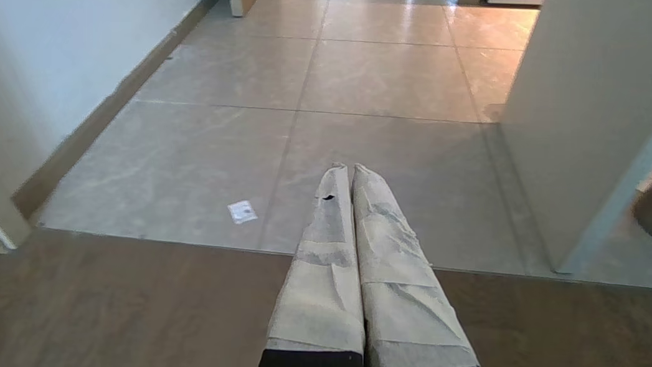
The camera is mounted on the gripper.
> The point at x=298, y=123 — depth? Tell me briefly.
Depth: 1.37 m.
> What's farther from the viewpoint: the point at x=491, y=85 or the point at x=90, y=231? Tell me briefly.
The point at x=491, y=85 is deeper.
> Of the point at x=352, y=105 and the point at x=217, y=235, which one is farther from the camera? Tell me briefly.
I think the point at x=352, y=105.
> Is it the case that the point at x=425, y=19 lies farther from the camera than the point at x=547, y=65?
Yes.
